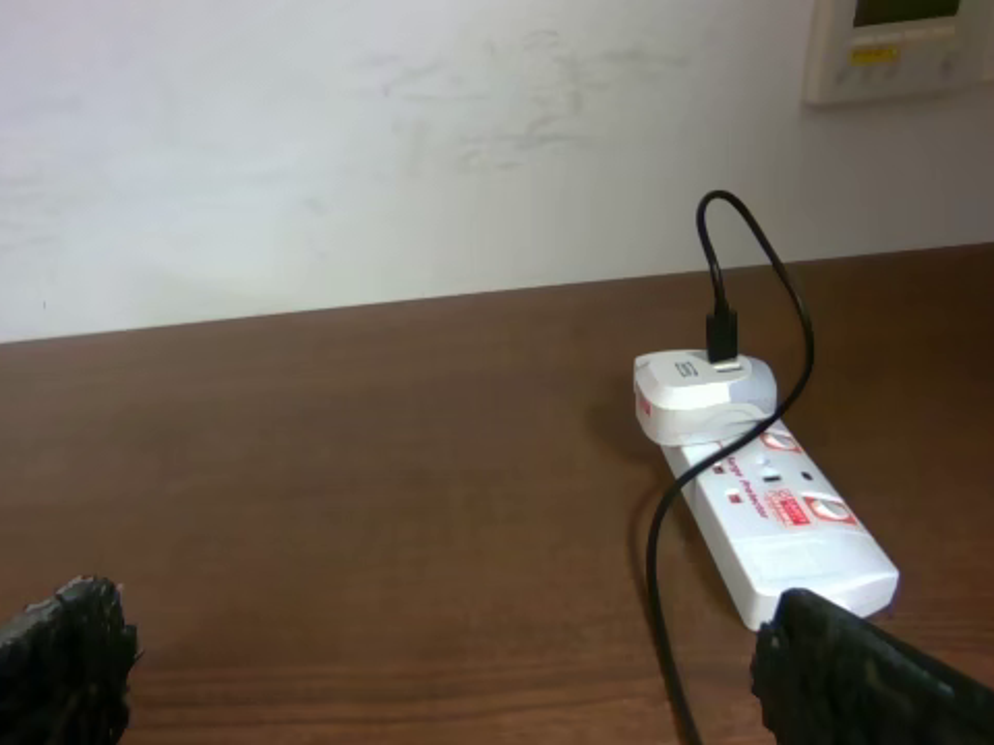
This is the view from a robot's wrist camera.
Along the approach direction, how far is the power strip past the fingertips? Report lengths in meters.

0.165

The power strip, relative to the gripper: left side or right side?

right

